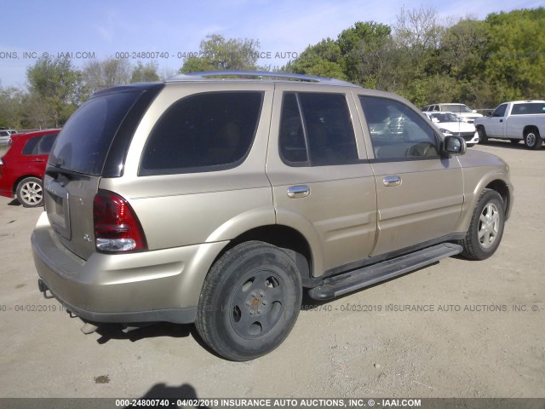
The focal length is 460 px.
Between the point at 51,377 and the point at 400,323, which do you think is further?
the point at 400,323

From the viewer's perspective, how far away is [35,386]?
9.84ft

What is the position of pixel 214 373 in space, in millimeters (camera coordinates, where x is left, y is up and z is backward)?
(398, -1153, -3109)

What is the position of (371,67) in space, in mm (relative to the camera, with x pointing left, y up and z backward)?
(-7348, 10123, -33750)

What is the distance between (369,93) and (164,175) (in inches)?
84.1

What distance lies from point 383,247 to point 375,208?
43cm

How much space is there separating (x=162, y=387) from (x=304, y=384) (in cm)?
93

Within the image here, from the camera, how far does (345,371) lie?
3.12 metres

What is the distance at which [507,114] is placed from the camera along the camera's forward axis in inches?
717

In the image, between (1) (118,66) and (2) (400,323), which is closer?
(2) (400,323)

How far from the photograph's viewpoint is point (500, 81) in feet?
105

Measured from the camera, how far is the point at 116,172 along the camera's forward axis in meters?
2.68

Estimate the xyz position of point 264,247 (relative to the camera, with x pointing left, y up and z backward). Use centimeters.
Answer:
(6, -30, -322)

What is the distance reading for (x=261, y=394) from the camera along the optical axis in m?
2.89

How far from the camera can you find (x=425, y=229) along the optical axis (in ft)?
14.2

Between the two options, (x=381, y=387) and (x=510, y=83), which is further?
(x=510, y=83)

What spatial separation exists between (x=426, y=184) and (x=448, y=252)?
755 mm

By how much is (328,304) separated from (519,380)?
5.38 ft

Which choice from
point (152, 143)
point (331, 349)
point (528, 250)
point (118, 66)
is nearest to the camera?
point (152, 143)

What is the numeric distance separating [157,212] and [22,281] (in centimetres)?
300

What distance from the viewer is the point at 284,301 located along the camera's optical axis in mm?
3379

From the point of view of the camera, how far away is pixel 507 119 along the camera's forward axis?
1814 centimetres

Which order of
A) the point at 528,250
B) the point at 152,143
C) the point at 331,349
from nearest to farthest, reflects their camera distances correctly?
1. the point at 152,143
2. the point at 331,349
3. the point at 528,250
